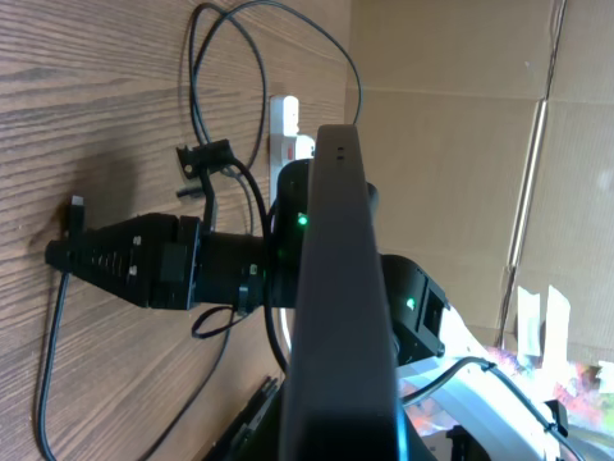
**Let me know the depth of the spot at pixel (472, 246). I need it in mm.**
971mm.

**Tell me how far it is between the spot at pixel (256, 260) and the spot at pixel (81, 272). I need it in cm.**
12.3cm.

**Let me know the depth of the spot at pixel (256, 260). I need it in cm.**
31.7cm.

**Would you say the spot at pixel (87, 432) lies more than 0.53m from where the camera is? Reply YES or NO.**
NO.

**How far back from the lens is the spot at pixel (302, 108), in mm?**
747mm.

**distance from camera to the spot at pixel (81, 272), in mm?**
310mm.

